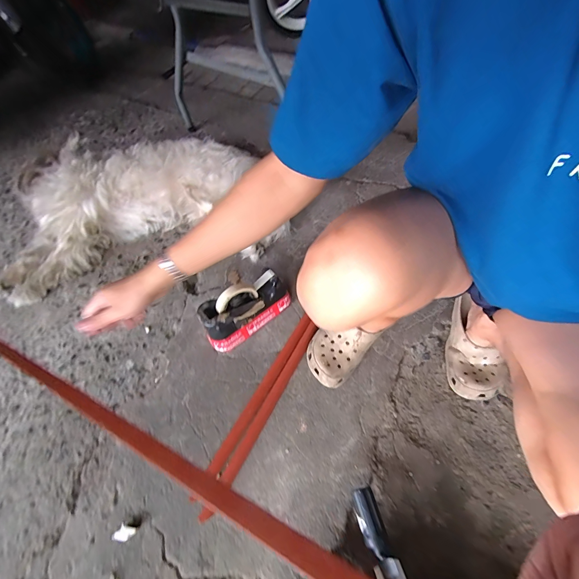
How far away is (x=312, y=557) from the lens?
0.640 ft

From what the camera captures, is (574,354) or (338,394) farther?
(338,394)

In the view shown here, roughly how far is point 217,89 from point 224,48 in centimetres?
40.0

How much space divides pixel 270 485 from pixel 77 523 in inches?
13.75

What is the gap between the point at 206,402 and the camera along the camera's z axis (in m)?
0.636

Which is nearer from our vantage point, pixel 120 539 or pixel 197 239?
pixel 197 239

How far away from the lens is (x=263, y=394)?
2.075 ft

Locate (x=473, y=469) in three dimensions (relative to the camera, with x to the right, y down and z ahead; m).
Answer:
(0.331, 0.324, 0.546)

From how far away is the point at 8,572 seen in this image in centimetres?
50.8

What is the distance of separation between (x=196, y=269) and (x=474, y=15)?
38.4 cm

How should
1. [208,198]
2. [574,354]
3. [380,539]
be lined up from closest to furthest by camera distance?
[574,354] < [380,539] < [208,198]

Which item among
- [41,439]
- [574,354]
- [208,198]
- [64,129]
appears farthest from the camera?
[64,129]

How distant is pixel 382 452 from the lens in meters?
0.571

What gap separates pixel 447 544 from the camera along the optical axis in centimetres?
49.7

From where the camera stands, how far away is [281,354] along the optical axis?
675 millimetres

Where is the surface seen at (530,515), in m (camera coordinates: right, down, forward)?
(0.401, 0.376, 0.506)

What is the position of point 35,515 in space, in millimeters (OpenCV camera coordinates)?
(-455, 405, 544)

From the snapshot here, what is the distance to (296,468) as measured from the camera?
563 millimetres

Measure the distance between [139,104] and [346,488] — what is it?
5.438 ft

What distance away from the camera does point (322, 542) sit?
1.653 feet

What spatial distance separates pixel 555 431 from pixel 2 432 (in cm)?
94.0

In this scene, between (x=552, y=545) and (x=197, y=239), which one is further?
(x=197, y=239)

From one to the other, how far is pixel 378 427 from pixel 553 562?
40.9 cm
